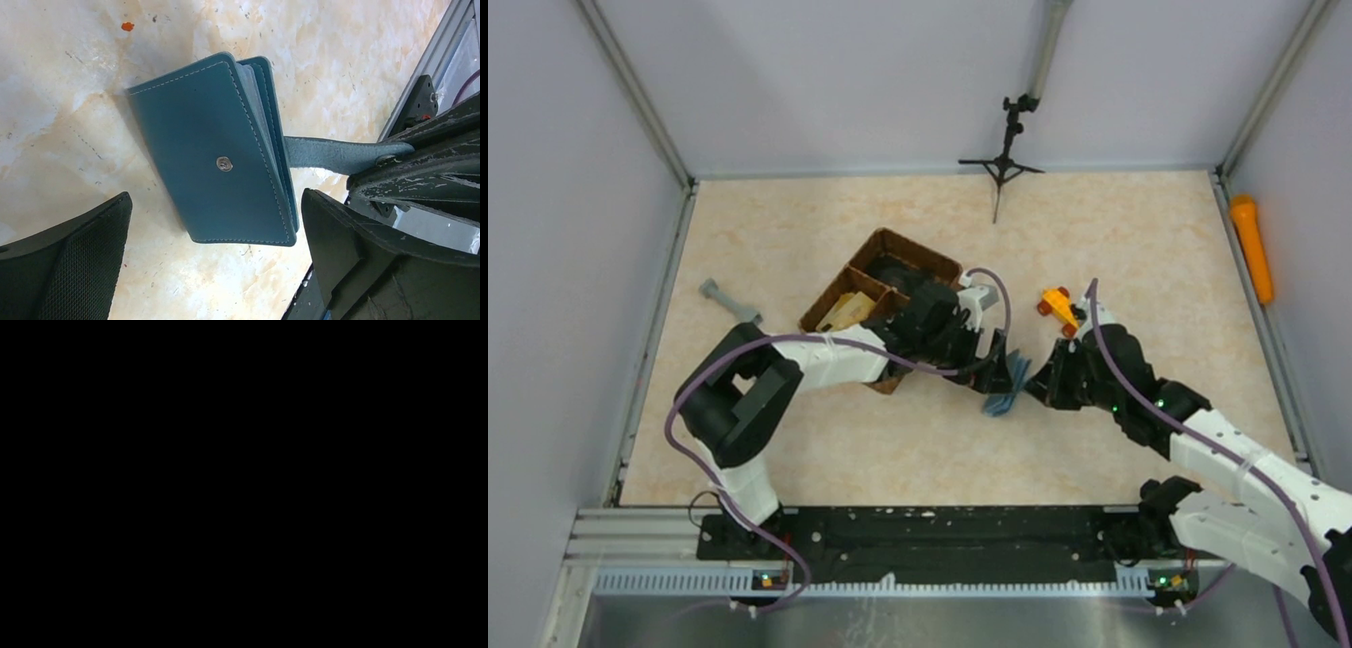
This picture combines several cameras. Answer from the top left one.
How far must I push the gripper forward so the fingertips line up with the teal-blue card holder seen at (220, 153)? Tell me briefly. 0.015 meters ahead.
